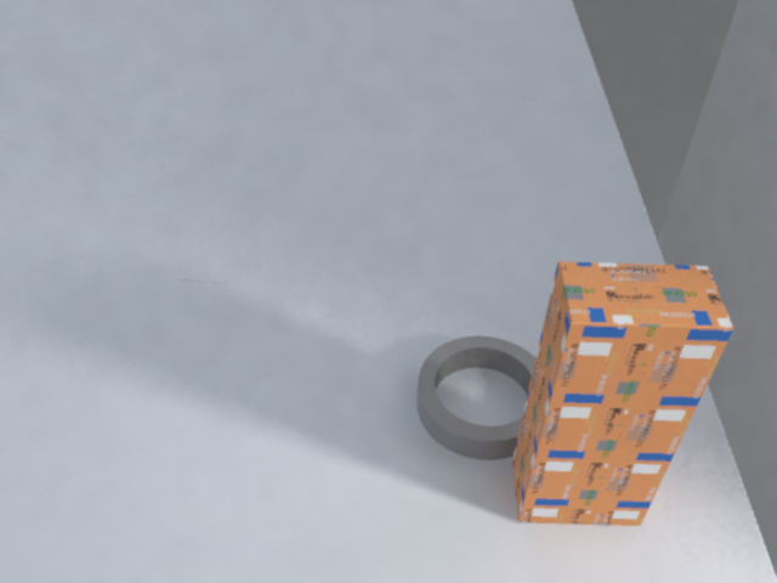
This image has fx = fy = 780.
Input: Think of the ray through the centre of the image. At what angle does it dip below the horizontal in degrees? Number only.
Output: 44
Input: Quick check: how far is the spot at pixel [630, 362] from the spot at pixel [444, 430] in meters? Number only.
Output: 0.181
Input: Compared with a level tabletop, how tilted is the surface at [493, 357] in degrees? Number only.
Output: 90
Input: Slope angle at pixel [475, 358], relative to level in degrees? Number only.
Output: 90
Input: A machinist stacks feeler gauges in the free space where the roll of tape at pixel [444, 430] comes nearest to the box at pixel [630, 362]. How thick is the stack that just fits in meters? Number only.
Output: 0.005
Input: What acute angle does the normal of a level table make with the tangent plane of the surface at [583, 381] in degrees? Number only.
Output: 0
